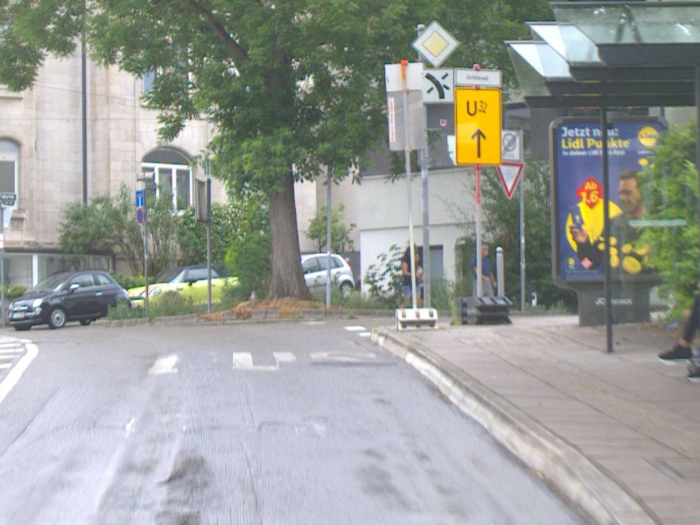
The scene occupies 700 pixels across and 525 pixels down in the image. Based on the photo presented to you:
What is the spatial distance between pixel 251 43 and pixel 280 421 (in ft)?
110

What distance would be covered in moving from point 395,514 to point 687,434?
3.21 m

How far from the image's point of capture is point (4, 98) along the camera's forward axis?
71.3 meters

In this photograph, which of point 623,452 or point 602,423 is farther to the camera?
point 602,423

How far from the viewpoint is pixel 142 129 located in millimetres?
73761

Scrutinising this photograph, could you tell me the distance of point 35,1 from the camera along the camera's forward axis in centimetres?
5804

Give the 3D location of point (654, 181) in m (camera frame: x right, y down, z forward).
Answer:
(3.28, -0.87, 26.50)

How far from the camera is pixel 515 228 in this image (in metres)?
51.7

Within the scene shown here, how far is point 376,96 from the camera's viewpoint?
158ft

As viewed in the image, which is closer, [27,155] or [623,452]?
[623,452]

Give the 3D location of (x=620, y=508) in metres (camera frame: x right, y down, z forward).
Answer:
(1.24, 1.12, 11.31)

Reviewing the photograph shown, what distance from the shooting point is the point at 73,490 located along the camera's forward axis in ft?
42.9

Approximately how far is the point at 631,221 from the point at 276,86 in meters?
23.2

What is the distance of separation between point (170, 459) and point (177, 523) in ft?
8.54

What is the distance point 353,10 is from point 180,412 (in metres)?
28.8

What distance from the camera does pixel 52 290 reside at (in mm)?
63972

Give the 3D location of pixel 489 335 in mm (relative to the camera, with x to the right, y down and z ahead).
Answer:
(1383, 712, 24211)

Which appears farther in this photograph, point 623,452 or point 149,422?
point 149,422

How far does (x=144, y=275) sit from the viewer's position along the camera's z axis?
215 feet

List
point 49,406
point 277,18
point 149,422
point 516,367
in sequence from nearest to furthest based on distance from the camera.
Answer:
point 149,422 → point 49,406 → point 516,367 → point 277,18

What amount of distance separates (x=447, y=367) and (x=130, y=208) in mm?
50448

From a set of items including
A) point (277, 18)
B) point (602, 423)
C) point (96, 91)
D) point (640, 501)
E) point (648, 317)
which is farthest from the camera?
point (96, 91)

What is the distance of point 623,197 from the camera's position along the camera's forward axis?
26445mm
